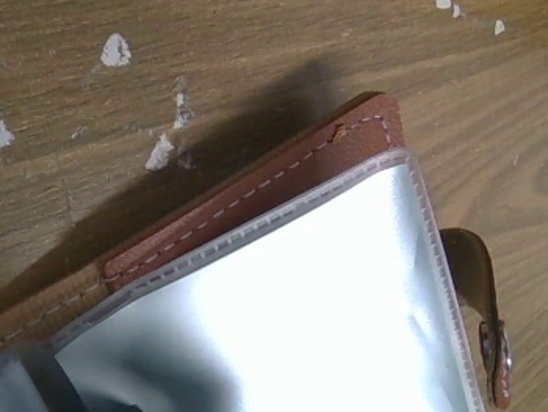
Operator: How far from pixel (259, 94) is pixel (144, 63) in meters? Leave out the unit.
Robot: 0.022
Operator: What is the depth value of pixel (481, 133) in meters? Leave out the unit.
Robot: 0.152
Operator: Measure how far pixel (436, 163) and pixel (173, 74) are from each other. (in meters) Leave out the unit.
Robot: 0.072
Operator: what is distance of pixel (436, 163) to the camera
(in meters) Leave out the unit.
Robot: 0.141
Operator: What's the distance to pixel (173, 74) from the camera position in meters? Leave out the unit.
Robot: 0.090
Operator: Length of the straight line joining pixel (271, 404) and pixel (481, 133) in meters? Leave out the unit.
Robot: 0.085
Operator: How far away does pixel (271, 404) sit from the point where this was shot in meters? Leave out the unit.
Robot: 0.102
